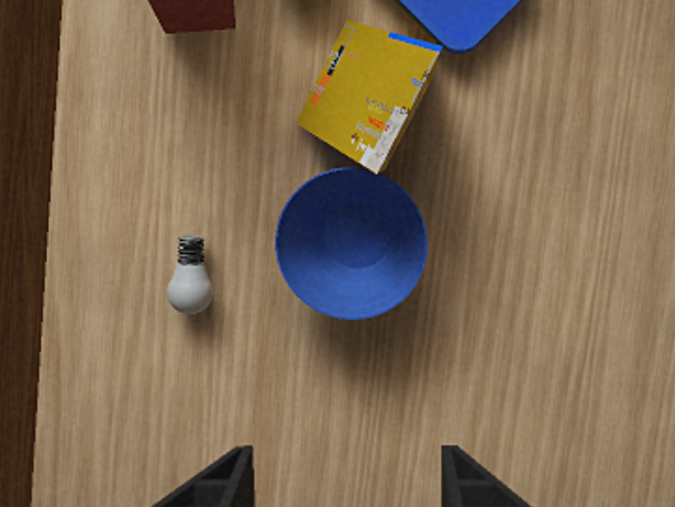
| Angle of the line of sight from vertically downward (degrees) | 11 deg |
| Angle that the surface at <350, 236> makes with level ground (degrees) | 0 deg |
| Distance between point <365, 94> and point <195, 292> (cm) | 15.8 cm |
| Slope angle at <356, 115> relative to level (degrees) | 53 deg |
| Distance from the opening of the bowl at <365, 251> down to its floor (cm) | 4.2 cm |
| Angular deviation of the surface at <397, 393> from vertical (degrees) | 90 deg |
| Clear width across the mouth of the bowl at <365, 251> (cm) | 8.4 cm |
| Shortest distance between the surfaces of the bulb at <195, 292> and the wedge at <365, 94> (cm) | 9.1 cm |
